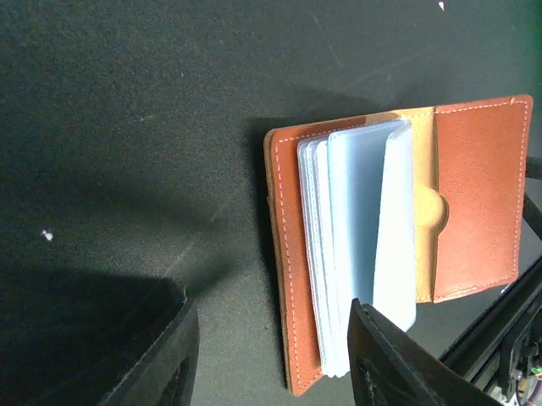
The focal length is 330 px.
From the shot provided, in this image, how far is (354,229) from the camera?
0.113m

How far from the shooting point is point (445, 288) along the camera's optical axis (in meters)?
0.172

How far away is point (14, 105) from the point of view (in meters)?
0.068

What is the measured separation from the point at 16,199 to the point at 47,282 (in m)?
0.020

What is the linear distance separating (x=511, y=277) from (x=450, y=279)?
1.68 inches

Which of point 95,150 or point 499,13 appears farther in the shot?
point 499,13

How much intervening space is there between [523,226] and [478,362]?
151 mm

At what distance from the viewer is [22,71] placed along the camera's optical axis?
0.068 meters

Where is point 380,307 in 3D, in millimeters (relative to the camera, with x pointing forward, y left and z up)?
(125, -41, -38)

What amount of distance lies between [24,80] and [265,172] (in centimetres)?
6.8

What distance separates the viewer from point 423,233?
16.2cm

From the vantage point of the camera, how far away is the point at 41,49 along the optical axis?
0.069 meters

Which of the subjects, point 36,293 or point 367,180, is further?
point 367,180

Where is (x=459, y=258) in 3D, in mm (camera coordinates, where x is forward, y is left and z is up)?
(170, -97, -27)

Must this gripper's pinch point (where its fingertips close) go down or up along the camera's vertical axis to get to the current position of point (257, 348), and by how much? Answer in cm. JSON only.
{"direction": "down", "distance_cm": 1.8}

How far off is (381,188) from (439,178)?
0.183ft

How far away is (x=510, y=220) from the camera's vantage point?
173 mm

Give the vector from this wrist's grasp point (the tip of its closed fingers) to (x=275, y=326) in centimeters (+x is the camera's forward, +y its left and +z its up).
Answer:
(2.8, -0.1, -1.2)

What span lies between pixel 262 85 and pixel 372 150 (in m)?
0.042

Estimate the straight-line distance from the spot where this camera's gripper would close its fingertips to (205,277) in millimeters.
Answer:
24

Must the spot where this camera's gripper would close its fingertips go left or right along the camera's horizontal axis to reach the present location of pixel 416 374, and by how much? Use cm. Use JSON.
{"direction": "right", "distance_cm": 2.4}

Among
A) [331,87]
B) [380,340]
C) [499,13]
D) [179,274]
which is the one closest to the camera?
[380,340]

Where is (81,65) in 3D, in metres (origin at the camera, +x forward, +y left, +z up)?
(0.074, 0.043, 0.032)

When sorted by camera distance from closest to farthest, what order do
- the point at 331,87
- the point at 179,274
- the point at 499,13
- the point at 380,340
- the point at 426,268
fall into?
the point at 380,340, the point at 179,274, the point at 331,87, the point at 426,268, the point at 499,13

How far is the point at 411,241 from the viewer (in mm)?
134

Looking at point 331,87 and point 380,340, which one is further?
point 331,87

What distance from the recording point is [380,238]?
11.8cm
